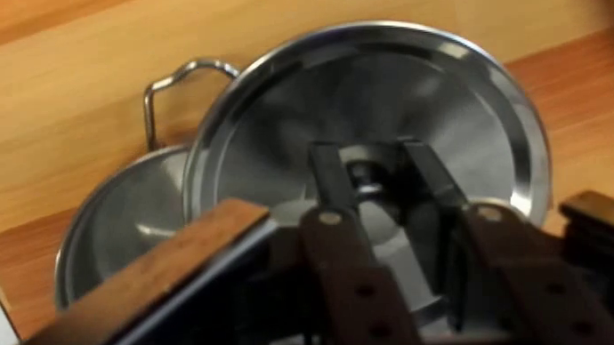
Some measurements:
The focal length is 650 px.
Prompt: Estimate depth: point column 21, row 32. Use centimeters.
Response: I'd say 19.9 cm.

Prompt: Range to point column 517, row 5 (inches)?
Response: About 8.4 in from the camera.

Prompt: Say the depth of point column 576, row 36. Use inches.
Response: The camera is 8.7 in from point column 576, row 36.

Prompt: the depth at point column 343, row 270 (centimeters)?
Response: 10.4 cm, roughly.

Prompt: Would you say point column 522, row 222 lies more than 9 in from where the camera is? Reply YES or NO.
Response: NO

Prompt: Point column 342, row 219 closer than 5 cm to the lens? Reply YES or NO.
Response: NO

